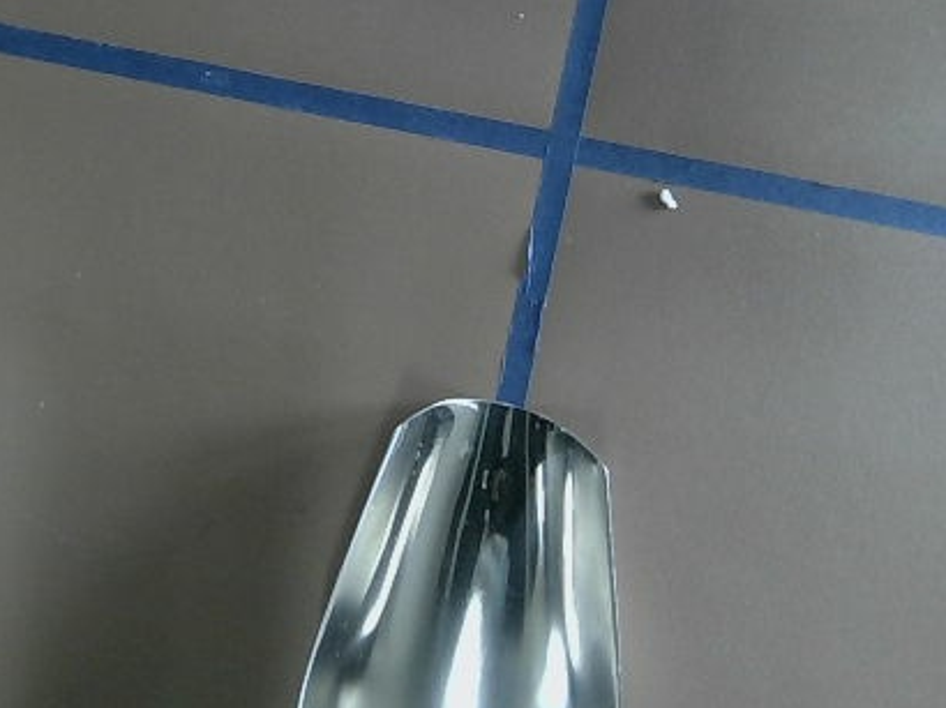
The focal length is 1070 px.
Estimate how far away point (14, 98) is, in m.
0.366
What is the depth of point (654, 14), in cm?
36.2
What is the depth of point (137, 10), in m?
0.365
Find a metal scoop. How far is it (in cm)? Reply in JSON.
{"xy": [458, 699], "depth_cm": 33.5}
